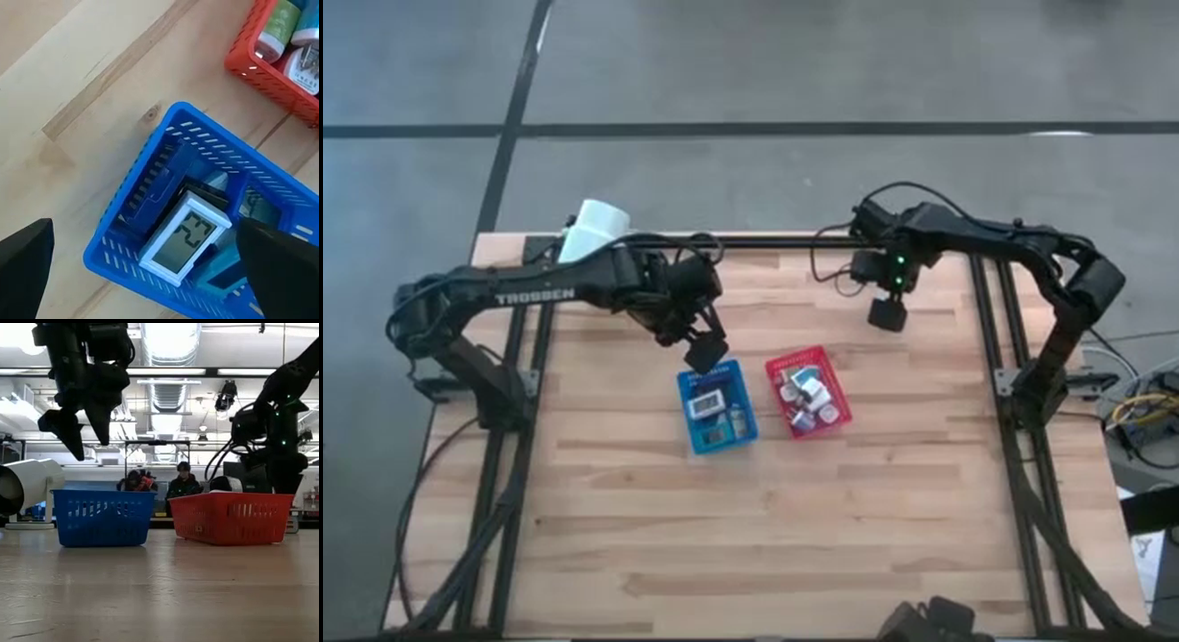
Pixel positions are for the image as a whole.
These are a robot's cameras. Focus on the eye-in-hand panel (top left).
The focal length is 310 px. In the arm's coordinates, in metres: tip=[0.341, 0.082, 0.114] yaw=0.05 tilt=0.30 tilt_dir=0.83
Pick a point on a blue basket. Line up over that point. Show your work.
Blue basket: at (140, 206)
Where the gripper would land: (96, 177)
Offset right in the image ≈ 0.019 m
Offset up in the image ≈ -0.011 m
Image right, in the arm's axes = (cos(yaw), sin(yaw)) = (cos(0.05), sin(0.05)) = (0.999, 0.050)
Image up, in the arm's axes = (-sin(yaw), cos(yaw)) = (-0.050, 0.999)
Move = offset right × image right + offset up × image up = 0.019 × (0.999, 0.050) + (-0.011) × (-0.050, 0.999) = (0.020, -0.010) m
New position = tip + move = (0.341, 0.082) + (0.020, -0.010) = (0.361, 0.072) m
Length of the move = √(0.020² + (-0.010)²) = 0.022 m
Already lined up (within 0.02 m)? 0.022 ≥ 0.02, so no
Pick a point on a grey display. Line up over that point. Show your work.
Grey display: at (185, 235)
Where the gripper would land: (96, 177)
Offset right in the image ≈ 0.056 m
Offset up in the image ≈ -0.037 m
Image right, in the arm's axes = (cos(yaw), sin(yaw)) = (cos(0.05), sin(0.05)) = (0.999, 0.050)
Image up, in the arm's axes = (-sin(yaw), cos(yaw)) = (-0.050, 0.999)
Move = offset right × image right + offset up × image up = 0.056 × (0.999, 0.050) + (-0.037) × (-0.050, 0.999) = (0.058, -0.034) m
New position = tip + move = (0.341, 0.082) + (0.058, -0.034) = (0.399, 0.048) m
Length of the move = √(0.058² + (-0.034)²) = 0.067 m
Already lined up (within 0.02 m)? 0.067 ≥ 0.02, so no
